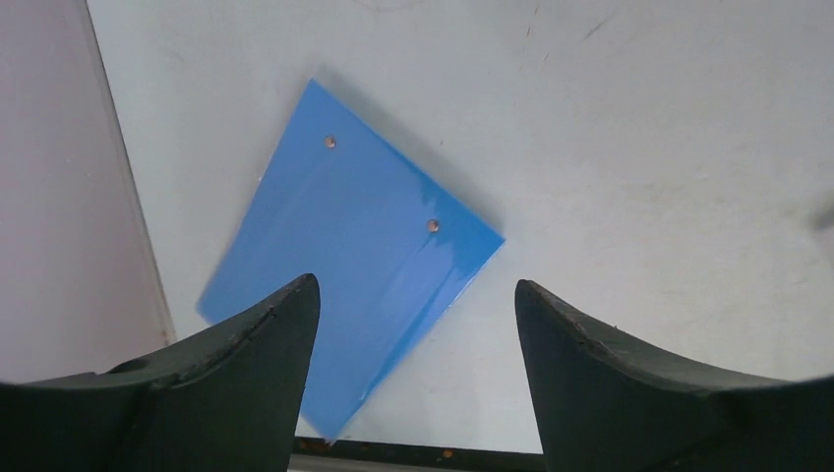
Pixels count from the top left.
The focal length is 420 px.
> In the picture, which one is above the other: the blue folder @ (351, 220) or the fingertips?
The blue folder @ (351, 220)
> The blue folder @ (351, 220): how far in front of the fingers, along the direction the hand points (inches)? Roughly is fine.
4 in
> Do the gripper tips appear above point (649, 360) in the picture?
Yes
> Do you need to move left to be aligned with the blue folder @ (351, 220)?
Yes
